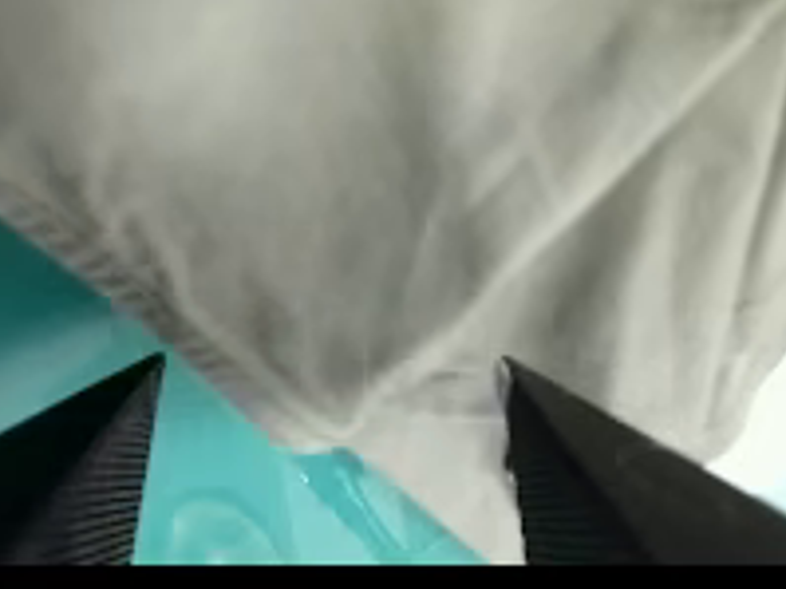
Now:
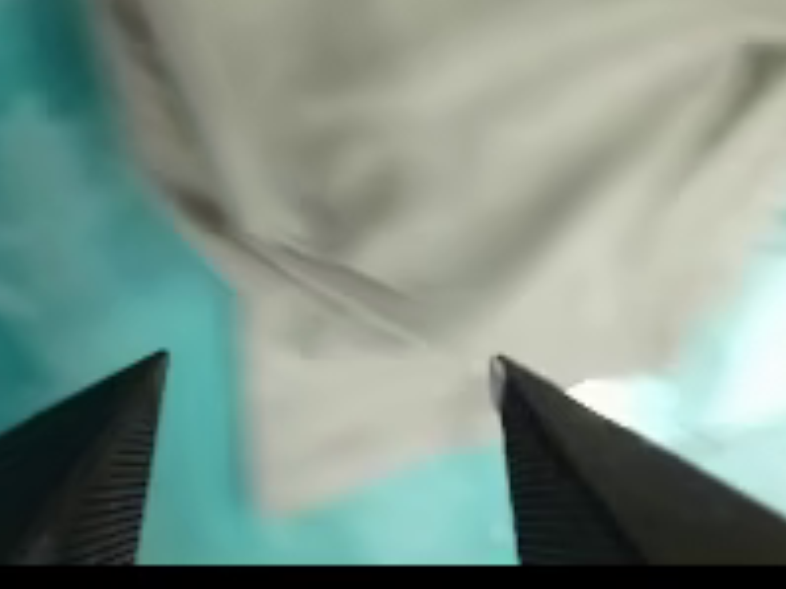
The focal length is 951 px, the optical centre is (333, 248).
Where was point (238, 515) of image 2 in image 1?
out of view
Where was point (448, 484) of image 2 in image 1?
out of view
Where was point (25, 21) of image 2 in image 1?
out of view
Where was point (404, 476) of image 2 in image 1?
out of view
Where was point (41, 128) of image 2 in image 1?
out of view
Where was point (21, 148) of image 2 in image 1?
out of view
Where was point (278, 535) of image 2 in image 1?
out of view
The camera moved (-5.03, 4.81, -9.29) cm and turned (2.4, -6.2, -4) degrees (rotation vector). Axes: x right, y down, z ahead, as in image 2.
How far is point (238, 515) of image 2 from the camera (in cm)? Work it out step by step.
In image 1: out of view, so can't triangulate
Depth ≈ 31.8 cm
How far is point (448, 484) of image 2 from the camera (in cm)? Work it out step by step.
In image 1: out of view, so can't triangulate
Depth ≈ 35.5 cm
